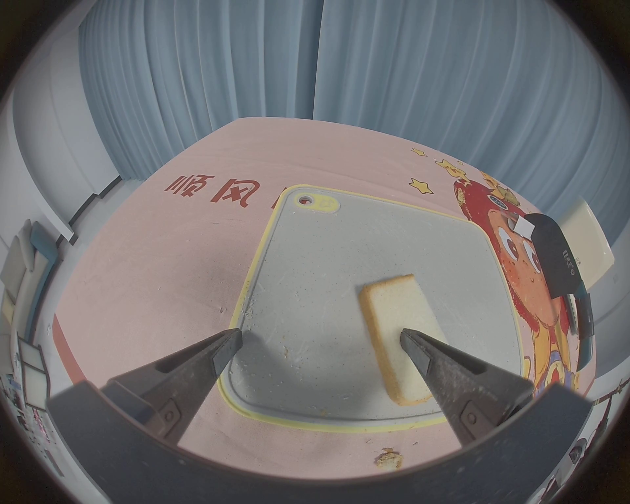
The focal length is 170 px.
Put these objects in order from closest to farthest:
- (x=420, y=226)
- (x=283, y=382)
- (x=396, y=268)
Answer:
1. (x=283, y=382)
2. (x=396, y=268)
3. (x=420, y=226)

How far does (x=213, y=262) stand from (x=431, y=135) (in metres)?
0.998

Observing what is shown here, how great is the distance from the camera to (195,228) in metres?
0.147

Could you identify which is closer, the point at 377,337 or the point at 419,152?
the point at 377,337

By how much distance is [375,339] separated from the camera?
93mm

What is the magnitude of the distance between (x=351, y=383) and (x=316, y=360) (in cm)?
2.5

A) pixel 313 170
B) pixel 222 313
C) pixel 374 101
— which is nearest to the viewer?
pixel 222 313

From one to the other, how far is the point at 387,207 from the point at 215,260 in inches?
6.84

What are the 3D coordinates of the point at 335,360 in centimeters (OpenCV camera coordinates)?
(1.2, 6.4, 9.1)

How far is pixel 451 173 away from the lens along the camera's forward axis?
0.889 ft

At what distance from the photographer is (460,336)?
0.320 feet

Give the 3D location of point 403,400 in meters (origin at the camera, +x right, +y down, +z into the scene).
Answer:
(0.049, 0.082, 0.070)

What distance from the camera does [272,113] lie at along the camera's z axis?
0.752 meters

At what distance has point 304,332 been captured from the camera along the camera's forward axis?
10.0cm

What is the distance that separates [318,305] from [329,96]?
919mm

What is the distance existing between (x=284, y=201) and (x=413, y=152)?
1.036 ft

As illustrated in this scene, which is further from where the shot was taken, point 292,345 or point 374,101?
point 374,101

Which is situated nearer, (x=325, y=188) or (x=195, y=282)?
(x=195, y=282)

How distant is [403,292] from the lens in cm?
10.5

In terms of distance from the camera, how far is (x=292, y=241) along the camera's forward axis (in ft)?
0.455

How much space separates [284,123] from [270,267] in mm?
384

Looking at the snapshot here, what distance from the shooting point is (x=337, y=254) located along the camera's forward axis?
134mm

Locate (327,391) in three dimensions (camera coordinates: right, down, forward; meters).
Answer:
(0.007, 0.079, 0.081)
